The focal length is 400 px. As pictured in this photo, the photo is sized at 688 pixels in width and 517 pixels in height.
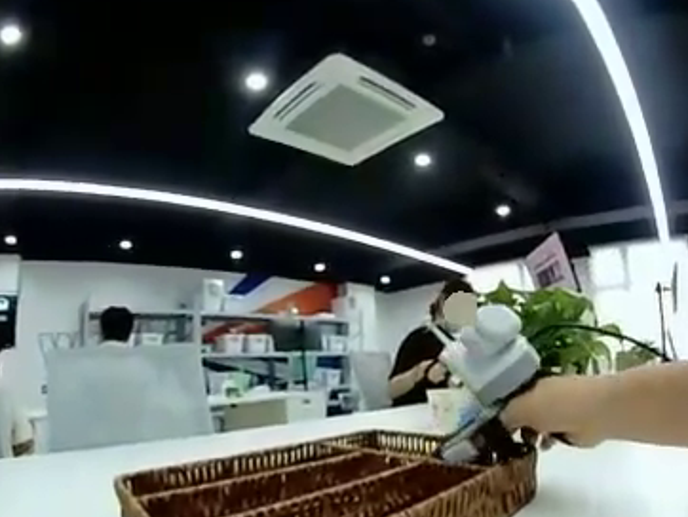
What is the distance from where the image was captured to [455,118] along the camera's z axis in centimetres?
273.7

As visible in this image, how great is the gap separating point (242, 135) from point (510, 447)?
2883 mm

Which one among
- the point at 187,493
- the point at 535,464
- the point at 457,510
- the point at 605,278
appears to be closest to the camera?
the point at 457,510

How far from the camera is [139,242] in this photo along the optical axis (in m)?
4.247

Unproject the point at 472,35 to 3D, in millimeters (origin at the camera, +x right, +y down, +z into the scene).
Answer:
(676, -1350, 1991)

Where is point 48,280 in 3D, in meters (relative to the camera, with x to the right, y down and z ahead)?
(-3.248, -0.027, 3.574)

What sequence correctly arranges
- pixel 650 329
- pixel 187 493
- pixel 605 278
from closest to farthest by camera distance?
pixel 187 493 → pixel 650 329 → pixel 605 278

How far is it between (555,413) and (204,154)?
3.130 metres

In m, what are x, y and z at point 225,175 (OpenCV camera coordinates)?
(-0.994, -0.741, 3.275)

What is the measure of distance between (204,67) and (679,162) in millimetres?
3754

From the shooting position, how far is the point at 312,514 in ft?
0.794

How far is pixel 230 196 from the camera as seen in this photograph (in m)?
3.593

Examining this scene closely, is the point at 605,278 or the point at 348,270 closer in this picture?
the point at 605,278

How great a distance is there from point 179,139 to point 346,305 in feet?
11.069

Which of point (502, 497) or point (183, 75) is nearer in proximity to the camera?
point (502, 497)

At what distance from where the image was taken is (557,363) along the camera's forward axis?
689 millimetres

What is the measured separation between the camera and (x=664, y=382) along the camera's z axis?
0.771 ft

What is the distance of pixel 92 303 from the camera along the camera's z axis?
382.1 centimetres

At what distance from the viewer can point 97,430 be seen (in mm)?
799

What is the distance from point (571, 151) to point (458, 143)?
37.64 inches

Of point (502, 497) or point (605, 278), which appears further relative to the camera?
point (605, 278)

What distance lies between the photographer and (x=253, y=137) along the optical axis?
287.4 centimetres

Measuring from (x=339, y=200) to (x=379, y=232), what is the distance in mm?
839
